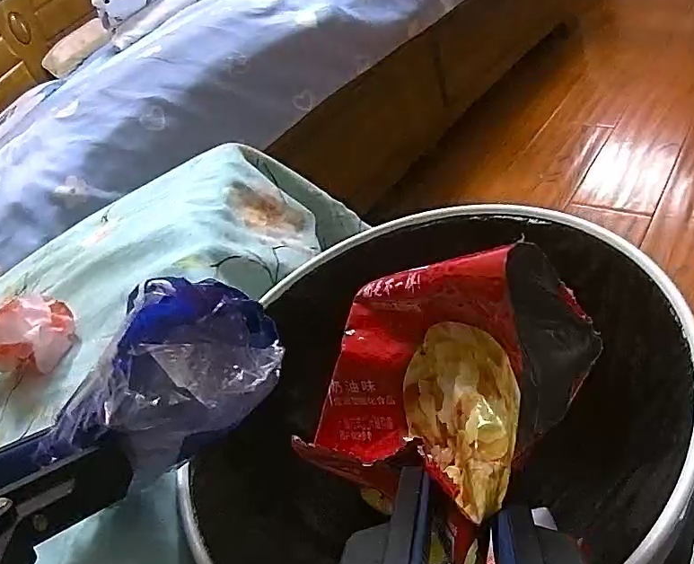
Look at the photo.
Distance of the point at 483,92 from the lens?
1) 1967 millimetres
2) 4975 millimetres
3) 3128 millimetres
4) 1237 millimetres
4
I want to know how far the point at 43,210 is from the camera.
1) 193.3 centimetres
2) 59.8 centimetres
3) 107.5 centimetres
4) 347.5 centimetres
2
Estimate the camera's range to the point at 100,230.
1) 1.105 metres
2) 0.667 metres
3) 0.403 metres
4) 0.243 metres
3
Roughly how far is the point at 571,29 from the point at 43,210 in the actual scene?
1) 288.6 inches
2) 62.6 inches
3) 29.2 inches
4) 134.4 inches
2
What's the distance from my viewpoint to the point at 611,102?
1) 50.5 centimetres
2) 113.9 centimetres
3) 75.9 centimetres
2
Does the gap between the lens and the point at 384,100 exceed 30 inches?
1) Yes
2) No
1
